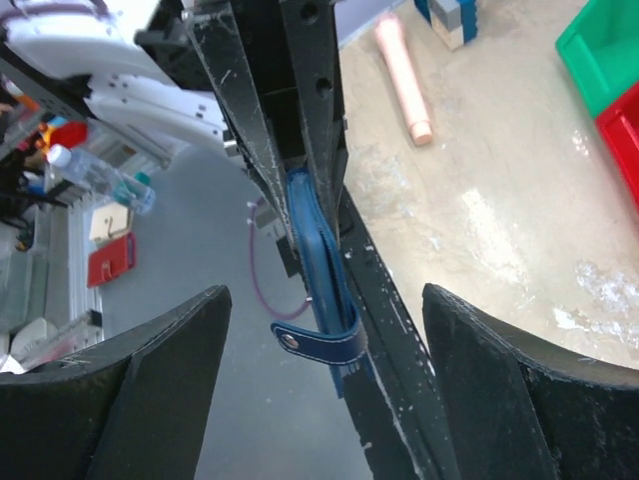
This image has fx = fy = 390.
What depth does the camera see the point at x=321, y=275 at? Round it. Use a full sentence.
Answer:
From the viewpoint of this photo, the point at x=321, y=275 is 16 centimeters away.
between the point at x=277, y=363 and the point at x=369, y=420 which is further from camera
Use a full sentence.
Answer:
Of the point at x=277, y=363 and the point at x=369, y=420, the one with the larger depth is the point at x=277, y=363.
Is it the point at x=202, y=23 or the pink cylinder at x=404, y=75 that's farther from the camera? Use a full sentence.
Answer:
Comparing the point at x=202, y=23 with the pink cylinder at x=404, y=75, the object at greater depth is the pink cylinder at x=404, y=75.
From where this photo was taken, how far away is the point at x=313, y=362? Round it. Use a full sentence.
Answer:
By my estimate, the point at x=313, y=362 is 50 centimeters from the camera.
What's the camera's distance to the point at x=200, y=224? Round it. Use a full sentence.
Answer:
The distance from the camera to the point at x=200, y=224 is 68 centimeters.
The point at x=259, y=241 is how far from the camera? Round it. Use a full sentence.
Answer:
From where the picture was taken, the point at x=259, y=241 is about 60 centimeters away.
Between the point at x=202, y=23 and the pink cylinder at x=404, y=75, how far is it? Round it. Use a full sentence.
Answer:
A string stretched from the pink cylinder at x=404, y=75 to the point at x=202, y=23 would measure 44 centimeters.
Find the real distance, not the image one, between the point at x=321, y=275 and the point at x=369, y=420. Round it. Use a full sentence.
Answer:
The distance from the point at x=321, y=275 to the point at x=369, y=420 is 34 centimeters.
